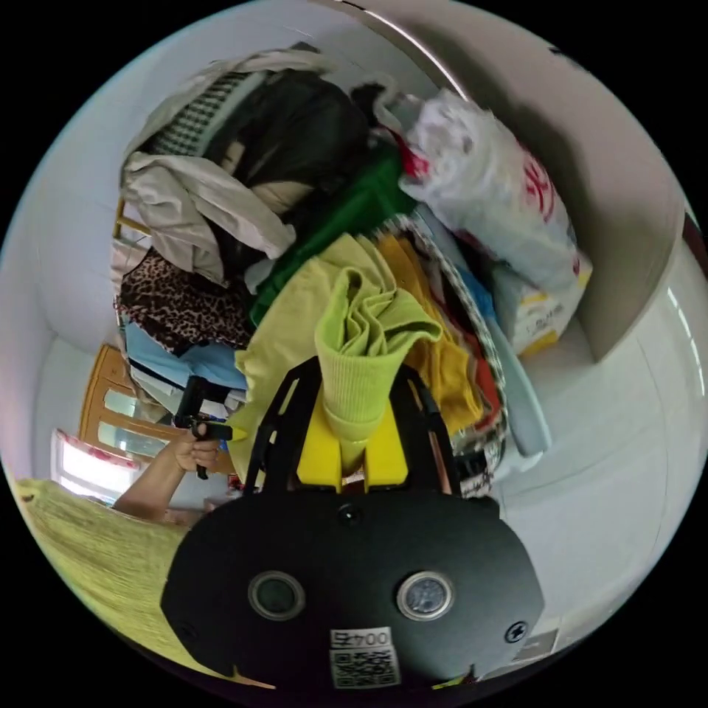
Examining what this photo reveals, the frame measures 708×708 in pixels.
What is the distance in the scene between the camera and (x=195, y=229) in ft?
1.203

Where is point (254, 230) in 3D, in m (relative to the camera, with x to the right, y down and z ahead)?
(-0.224, -0.286, 0.373)

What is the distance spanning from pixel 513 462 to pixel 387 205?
0.702 metres

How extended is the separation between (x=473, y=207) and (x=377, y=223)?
0.211m

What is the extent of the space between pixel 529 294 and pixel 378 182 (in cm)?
49.7

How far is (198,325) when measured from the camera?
603 millimetres

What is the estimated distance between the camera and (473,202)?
0.289m

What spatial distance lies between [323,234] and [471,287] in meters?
0.394

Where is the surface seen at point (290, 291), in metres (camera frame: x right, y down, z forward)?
(-0.125, -0.129, 0.367)

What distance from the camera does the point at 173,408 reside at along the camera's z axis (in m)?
0.926

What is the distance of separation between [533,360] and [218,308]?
1531 mm

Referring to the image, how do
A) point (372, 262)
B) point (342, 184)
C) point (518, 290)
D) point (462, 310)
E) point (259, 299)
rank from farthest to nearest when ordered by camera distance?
point (259, 299) > point (518, 290) > point (342, 184) > point (372, 262) > point (462, 310)

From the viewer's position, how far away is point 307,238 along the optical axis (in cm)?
45.6

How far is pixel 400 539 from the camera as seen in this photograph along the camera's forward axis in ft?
0.129

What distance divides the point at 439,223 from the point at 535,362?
3.018ft

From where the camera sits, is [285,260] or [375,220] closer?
[375,220]

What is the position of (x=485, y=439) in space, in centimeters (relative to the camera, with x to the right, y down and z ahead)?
(14.2, 8.6, 19.1)

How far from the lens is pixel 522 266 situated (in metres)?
0.395

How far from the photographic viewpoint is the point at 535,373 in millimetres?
838

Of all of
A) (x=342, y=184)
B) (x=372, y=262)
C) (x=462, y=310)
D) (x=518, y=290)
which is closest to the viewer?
(x=462, y=310)

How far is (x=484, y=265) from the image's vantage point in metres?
0.583

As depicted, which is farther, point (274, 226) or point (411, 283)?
point (274, 226)
